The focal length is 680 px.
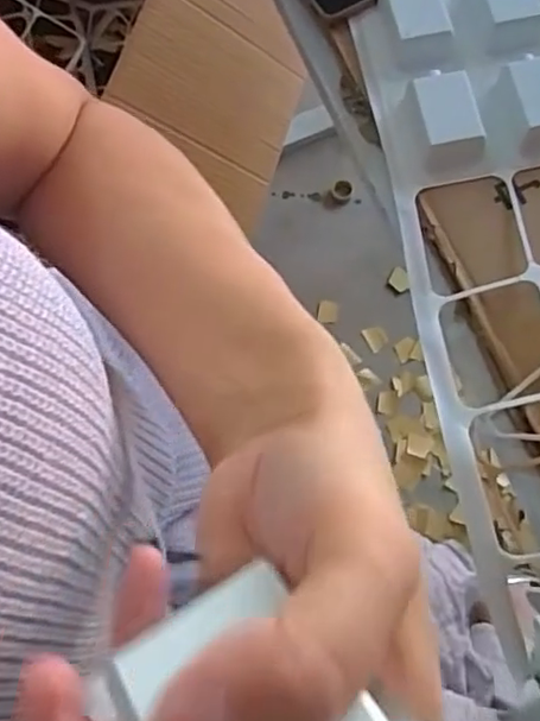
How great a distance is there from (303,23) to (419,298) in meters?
0.233

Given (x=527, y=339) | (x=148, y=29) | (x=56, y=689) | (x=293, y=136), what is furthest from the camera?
(x=293, y=136)

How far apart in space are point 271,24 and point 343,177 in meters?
0.413

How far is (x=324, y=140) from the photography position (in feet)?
3.775

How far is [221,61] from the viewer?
2.386 ft

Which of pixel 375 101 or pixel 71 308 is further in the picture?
pixel 375 101

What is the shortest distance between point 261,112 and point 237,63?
59mm

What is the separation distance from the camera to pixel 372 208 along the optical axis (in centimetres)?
109.6

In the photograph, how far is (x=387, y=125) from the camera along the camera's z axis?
0.458 metres

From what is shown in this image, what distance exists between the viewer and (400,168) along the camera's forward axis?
448 millimetres

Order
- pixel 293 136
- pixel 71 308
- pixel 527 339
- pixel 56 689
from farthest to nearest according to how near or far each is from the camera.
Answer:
pixel 293 136 → pixel 527 339 → pixel 71 308 → pixel 56 689

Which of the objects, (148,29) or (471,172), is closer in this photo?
(471,172)

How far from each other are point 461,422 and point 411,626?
0.774 feet

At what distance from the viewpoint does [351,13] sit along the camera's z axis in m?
0.472

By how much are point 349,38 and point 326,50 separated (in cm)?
2.0

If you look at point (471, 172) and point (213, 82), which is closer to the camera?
point (471, 172)

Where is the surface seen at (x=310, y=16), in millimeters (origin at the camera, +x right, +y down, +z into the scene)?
(29, -258, 480)

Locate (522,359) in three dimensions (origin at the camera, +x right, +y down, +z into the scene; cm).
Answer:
(16.3, -0.1, 42.2)

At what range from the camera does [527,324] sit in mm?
418

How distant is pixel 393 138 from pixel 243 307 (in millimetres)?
266

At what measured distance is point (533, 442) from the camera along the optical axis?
16.09 inches

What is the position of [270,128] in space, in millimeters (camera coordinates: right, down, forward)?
(0, -269, 766)

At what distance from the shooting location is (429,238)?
0.444 m
